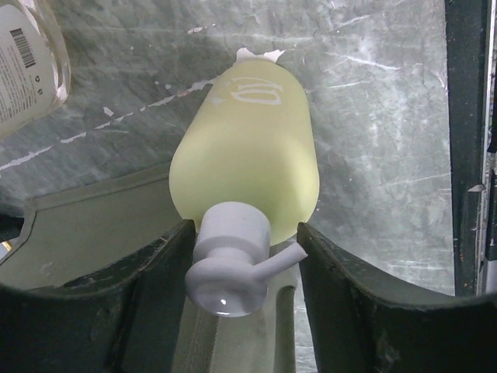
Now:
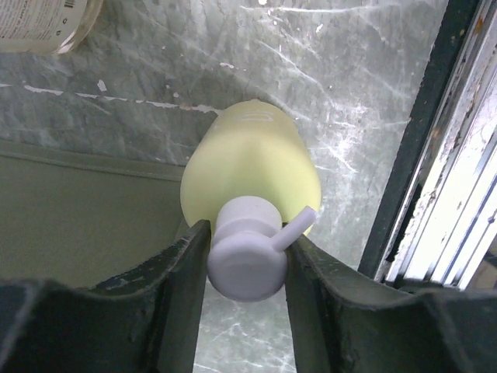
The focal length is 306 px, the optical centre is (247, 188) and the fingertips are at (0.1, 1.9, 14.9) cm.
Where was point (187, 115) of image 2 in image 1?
[188, 100]
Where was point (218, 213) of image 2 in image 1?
[203, 217]
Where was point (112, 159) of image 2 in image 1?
[151, 169]
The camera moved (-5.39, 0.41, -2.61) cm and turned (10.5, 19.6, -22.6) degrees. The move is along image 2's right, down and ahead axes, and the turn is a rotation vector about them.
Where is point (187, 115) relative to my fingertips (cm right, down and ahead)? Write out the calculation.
Same point in image 1: (188, 100)
Lens distortion: small
Without the rotation = (188, 100) rotated by (-10.5, -19.6, 22.6) degrees = (108, 113)
Shift in x = 108 - 187 = -79 px
Pixels from centre = 108 - 247 = -139 px
Depth = (focal length * move right - pixels from centre * move ahead) / shift = (306 * (-5.39) - (-139) * (-2.61)) / (-79) = (-1649.34 - 362.79) / (-79) = -2012.13 / (-79) = 25.5 cm
Right of the camera = (x - centre x) * depth / focal length = (187 - 247) * 25.5 / 306 = -5.0 cm
Down from the camera = (y - centre y) * depth / focal length = (115 - 188) * 25.5 / 306 = -6.1 cm
Offset = (right, down, depth) - fingertips = (-5.0, -6.1, 25.5) - (0.1, 1.9, 14.9) = (-5.1, -8.0, 10.6) cm
Between the fingers? no
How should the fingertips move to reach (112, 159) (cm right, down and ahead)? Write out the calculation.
Same point in image 1: (151, 169)
Lens distortion: small
Without the rotation = (151, 169) rotated by (-10.5, -19.6, 22.6) degrees = (27, 161)
Shift in x = 27 - 112 = -85 px
Pixels from centre = 27 - 247 = -220 px
Depth = (focal length * move right - pixels from centre * move ahead) / shift = (306 * (-5.39) - (-220) * (-2.61)) / (-85) = (-1649.34 - 574.2) / (-85) = -2223.54 / (-85) = 26.2 cm
Right of the camera = (x - centre x) * depth / focal length = (112 - 247) * 26.2 / 306 = -11.6 cm
Down from the camera = (y - centre y) * depth / focal length = (159 - 188) * 26.2 / 306 = -2.5 cm
Offset = (right, down, depth) - fingertips = (-11.6, -2.5, 26.2) - (0.1, 1.9, 14.9) = (-11.7, -4.4, 11.3) cm
Between the fingers? no
